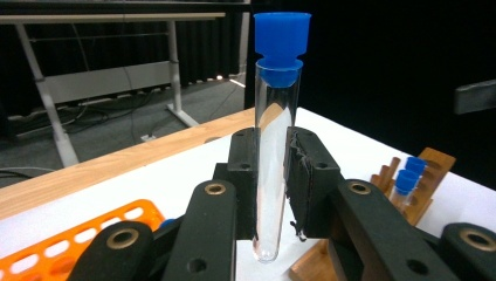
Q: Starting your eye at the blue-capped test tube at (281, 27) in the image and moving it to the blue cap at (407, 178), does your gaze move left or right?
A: right
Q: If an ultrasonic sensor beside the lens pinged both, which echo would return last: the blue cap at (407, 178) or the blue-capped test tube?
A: the blue cap
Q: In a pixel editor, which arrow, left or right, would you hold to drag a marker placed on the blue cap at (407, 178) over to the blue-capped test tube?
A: left
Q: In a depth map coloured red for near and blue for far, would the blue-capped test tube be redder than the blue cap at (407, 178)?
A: yes
